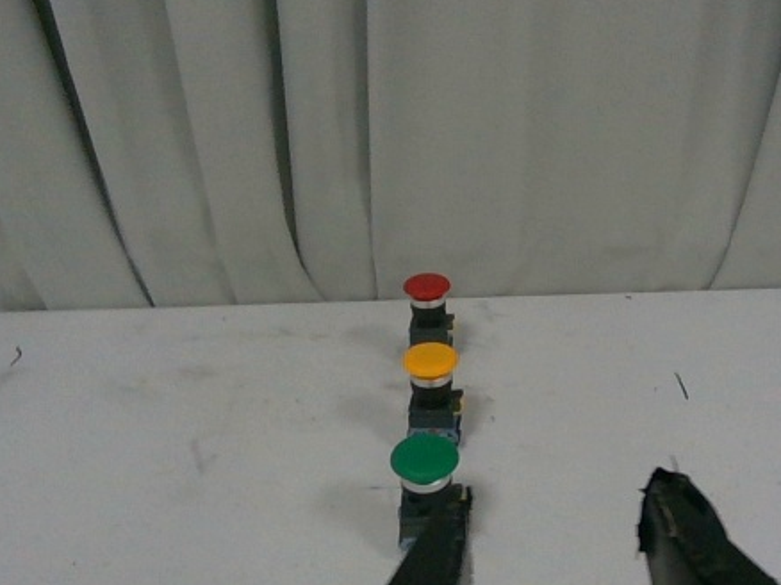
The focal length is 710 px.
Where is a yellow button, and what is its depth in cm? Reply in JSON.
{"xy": [428, 361], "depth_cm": 48.6}
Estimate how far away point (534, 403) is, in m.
0.559
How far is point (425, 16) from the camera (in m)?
0.545
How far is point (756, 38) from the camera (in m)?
0.560
